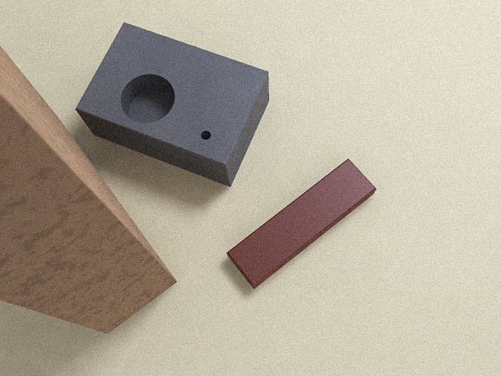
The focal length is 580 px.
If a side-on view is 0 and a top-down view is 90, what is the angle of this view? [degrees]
~71 degrees
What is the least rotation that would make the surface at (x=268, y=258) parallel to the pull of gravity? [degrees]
~90 degrees
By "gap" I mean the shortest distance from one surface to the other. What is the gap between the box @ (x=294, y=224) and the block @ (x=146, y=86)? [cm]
~3 cm
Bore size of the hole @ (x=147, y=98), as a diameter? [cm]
~3 cm
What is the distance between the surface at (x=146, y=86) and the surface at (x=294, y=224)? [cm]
~11 cm
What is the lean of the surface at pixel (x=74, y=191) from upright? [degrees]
~0 degrees
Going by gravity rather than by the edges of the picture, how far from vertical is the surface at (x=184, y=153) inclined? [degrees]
~1 degree
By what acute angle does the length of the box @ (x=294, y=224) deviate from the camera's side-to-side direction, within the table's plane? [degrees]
~38 degrees
